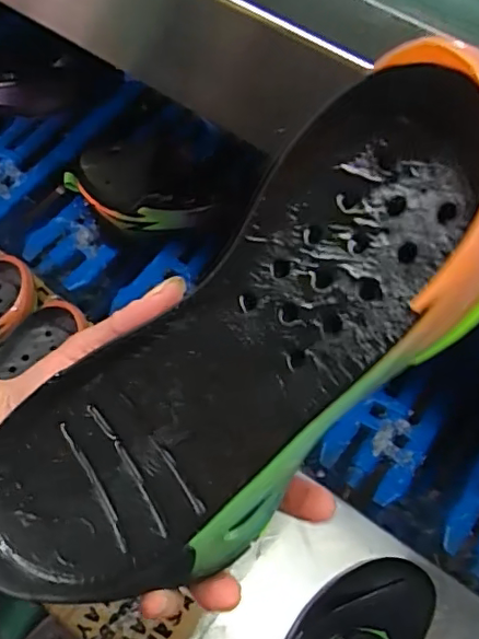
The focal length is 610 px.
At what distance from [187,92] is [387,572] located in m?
0.400

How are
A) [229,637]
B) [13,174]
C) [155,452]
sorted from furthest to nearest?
[229,637]
[13,174]
[155,452]

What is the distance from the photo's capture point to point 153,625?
0.496m

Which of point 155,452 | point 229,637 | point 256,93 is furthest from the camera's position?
point 229,637

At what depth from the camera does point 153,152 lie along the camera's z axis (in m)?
0.628

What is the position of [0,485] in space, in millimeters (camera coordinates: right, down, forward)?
(-102, 71, 249)

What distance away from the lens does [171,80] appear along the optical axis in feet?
1.180

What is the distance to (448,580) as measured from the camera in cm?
53.8

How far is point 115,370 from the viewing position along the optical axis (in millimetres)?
249

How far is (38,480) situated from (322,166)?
0.562 ft

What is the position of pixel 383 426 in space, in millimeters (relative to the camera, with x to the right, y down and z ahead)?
(148, 111, 630)

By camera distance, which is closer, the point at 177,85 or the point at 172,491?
the point at 172,491

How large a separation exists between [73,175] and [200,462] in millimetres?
488

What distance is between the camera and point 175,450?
9.35 inches

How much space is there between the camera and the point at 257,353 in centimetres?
22.6

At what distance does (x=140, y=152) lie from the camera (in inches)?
24.81

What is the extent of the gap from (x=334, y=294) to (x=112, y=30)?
0.236 meters

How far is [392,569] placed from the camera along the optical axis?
0.504 meters

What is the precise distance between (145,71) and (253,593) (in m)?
0.876

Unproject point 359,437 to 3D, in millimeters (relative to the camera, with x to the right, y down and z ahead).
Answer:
(123, 122, 629)

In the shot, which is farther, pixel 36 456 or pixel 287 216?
pixel 36 456

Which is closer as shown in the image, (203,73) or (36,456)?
(36,456)

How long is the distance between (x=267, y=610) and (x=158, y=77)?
2.893ft
